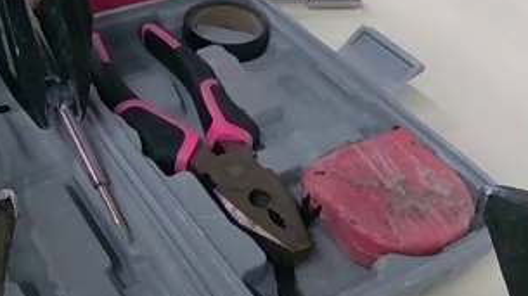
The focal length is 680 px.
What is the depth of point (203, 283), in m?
0.228
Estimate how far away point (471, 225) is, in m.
0.254
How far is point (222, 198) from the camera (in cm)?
25.5
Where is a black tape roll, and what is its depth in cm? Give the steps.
Location: (239, 18)
Edge pixels: (186, 18), (269, 39)
Span in the image = √((269 − 186)² + (39 − 18)²) = 86 px
Physical span ≈ 4.3 cm
Depth = focal length × physical span ÷ span in the image = 680 × 4.3 ÷ 86 = 34.0 cm
